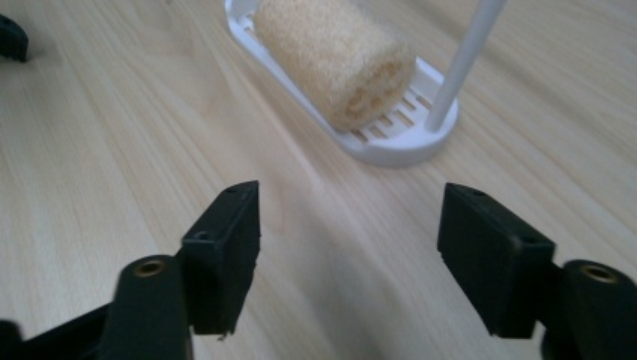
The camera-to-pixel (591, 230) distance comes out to 151 mm.
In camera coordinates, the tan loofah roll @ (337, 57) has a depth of 142 mm.
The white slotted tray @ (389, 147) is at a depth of 154 mm.
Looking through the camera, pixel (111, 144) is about 170 mm away.
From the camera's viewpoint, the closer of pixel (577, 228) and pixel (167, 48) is pixel (577, 228).
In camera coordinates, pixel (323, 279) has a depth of 138 mm.
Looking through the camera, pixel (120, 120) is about 178 mm away.
